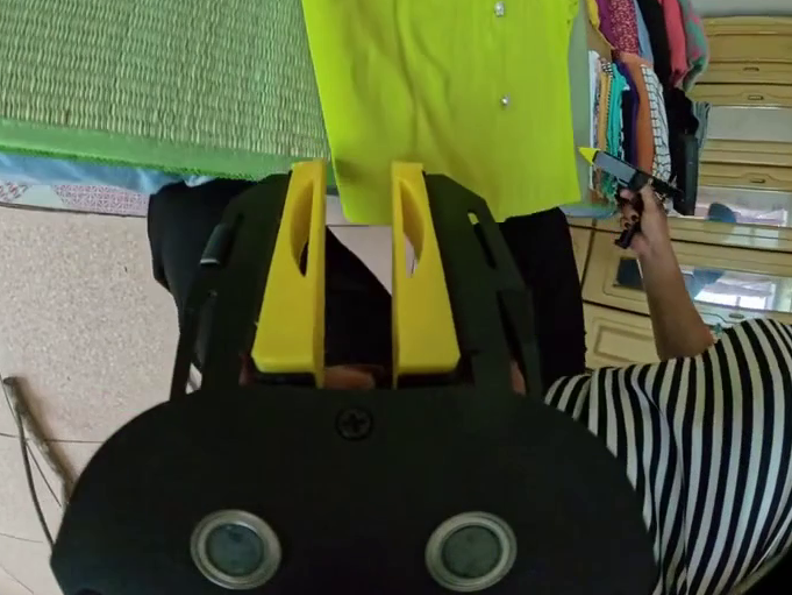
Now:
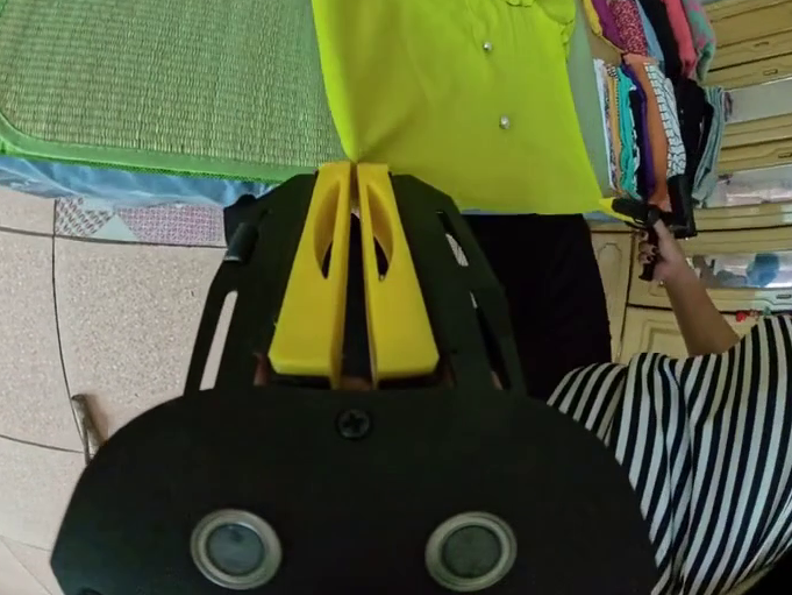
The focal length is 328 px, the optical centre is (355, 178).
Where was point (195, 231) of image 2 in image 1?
[129, 201]
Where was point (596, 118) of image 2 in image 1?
[585, 112]
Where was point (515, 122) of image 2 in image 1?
[515, 102]
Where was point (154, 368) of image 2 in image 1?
[85, 350]
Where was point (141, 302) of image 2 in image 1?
[70, 278]
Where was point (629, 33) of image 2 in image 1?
[623, 30]
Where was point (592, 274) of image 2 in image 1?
[572, 283]
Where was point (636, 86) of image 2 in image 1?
[630, 86]
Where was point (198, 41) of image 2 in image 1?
out of view
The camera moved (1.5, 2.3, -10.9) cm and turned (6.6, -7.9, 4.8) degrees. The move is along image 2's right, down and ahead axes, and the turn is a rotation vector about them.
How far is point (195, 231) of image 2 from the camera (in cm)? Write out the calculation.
In image 1: (129, 201)
Lens distortion: too large to triangulate
Estimated depth ≈ 81.3 cm
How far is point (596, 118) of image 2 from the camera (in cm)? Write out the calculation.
In image 1: (585, 112)
Lens distortion: too large to triangulate
Estimated depth ≈ 80.6 cm
